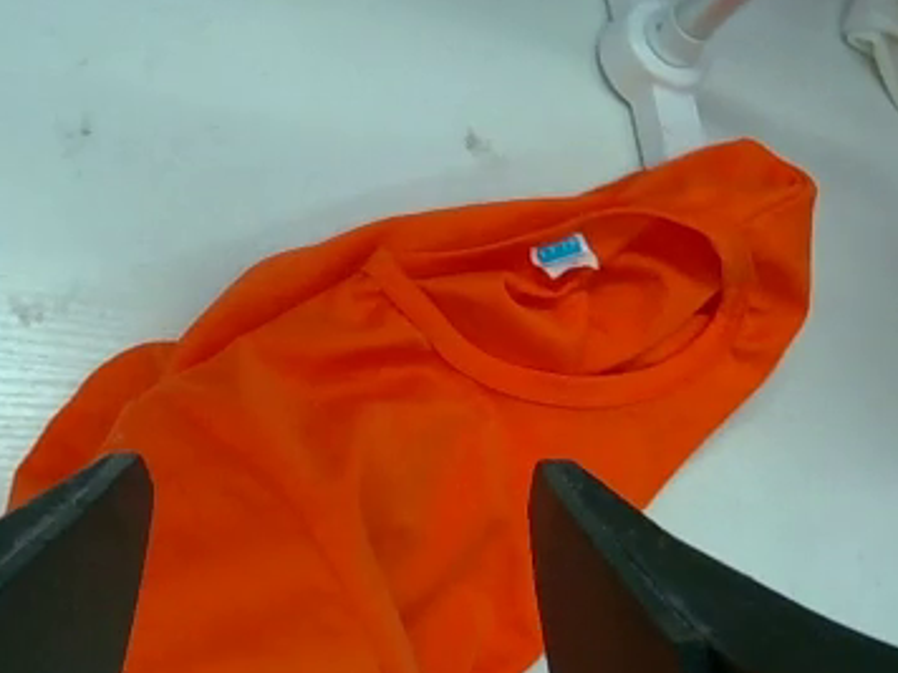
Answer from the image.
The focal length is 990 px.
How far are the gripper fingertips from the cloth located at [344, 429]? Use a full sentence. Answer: The Euclidean distance from the gripper fingertips to the cloth located at [344, 429] is 21.3cm.
